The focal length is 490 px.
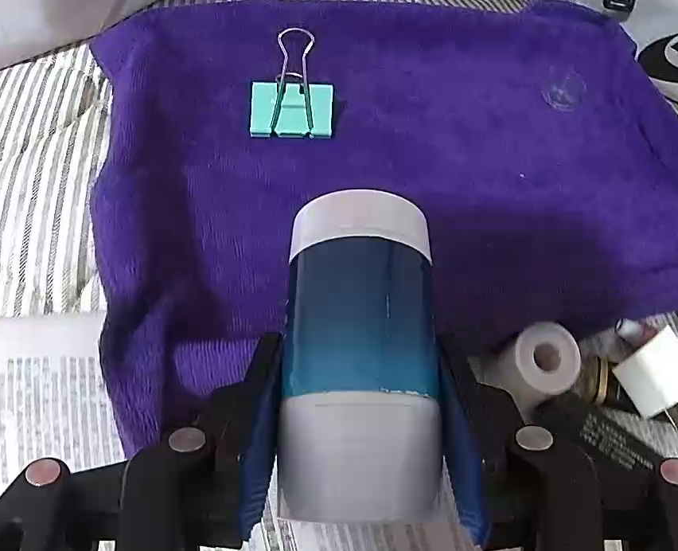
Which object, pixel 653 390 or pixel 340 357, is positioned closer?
pixel 340 357

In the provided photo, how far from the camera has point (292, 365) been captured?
9.8 centimetres

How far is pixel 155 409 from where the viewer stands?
131 mm

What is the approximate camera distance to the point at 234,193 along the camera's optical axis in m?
0.22

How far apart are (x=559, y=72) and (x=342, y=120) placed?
0.559 ft

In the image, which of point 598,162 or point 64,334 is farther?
point 598,162

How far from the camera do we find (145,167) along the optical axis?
0.19 meters

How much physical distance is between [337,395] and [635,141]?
30.0 centimetres

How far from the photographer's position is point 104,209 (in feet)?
0.55

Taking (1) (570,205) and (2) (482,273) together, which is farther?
(1) (570,205)

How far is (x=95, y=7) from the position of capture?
9.72 inches

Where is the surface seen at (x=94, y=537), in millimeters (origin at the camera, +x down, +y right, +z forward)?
(46, -42, 68)

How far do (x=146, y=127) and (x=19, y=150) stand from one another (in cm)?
9.4

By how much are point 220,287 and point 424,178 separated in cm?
11.3

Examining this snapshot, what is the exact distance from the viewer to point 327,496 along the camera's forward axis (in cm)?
8.5

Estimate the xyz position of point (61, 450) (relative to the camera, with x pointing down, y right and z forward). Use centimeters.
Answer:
(6.8, -10.4, 15.4)

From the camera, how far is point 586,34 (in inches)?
11.44

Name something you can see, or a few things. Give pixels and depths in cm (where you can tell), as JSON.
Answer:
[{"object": "purple towel", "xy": [444, 163], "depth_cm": 24.5}, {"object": "white plug adapter", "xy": [658, 373], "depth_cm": 16.5}, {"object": "mint-green binder clip", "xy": [290, 110], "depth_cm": 23.3}, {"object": "small clear plastic dome", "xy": [562, 92]}, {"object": "black cylinder", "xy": [605, 445], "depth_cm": 17.0}, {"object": "white tape roll", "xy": [543, 359], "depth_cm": 17.4}]
